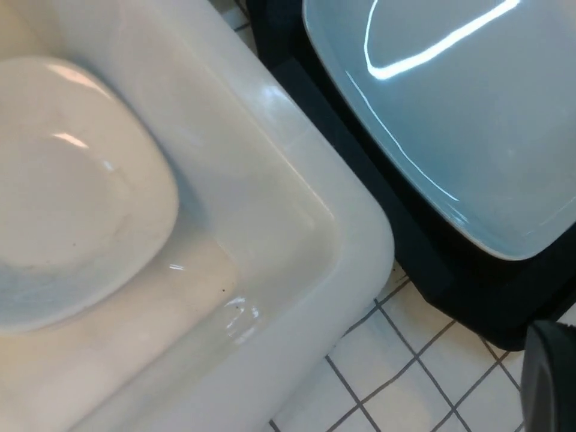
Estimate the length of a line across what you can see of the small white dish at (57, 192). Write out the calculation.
Real span ≈ 11.9 cm
Opposite edges: (79, 68), (79, 311)
Span in pixels = 311 - 68 = 243 px
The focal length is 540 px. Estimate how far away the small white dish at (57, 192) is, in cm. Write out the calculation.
Depth = focal length × real span / span in pixels = 540 × 11.9 / 243 = 26.4 cm
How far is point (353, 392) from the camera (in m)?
0.33
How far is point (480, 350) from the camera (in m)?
0.36
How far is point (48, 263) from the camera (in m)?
0.27
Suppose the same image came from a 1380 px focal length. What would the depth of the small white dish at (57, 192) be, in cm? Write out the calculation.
Depth = focal length × real span / span in pixels = 1380 × 11.9 / 243 = 67.6 cm
